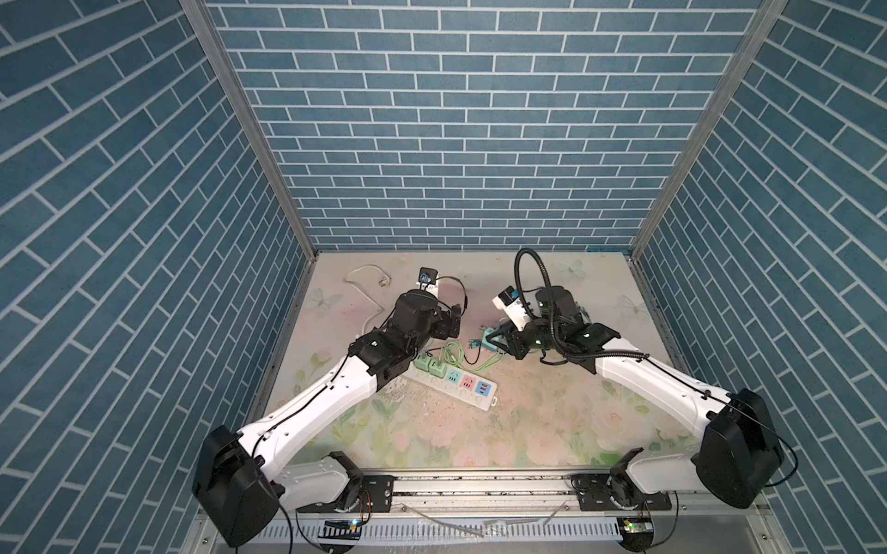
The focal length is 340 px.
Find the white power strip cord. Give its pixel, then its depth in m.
(386, 279), 1.137 m
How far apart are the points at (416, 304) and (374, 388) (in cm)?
14.6
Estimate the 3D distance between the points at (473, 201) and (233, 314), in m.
0.747
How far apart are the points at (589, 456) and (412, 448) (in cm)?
42.2
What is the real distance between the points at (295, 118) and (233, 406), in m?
0.759
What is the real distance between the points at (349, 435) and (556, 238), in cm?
91.1
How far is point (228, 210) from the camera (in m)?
0.827
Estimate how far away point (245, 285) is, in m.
0.889
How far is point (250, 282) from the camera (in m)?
0.926
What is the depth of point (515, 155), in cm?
99.4
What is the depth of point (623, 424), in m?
0.858
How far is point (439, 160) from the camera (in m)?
1.001
